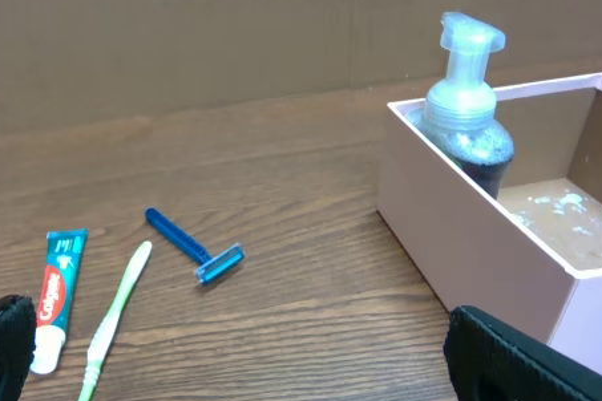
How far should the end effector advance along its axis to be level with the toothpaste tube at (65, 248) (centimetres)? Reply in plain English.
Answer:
Depth-wise, along the approach, the toothpaste tube at (65, 248) lies in front of the fingers by 22.1 centimetres.
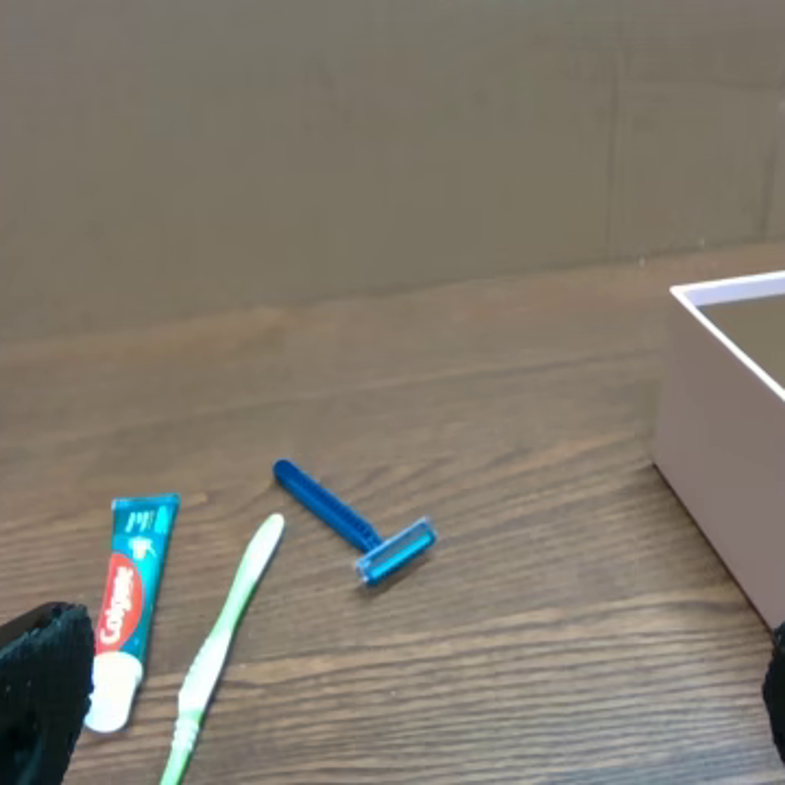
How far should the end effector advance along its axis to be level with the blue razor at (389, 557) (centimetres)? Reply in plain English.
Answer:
Depth-wise, along the approach, the blue razor at (389, 557) lies in front of the fingers by 18.9 centimetres.
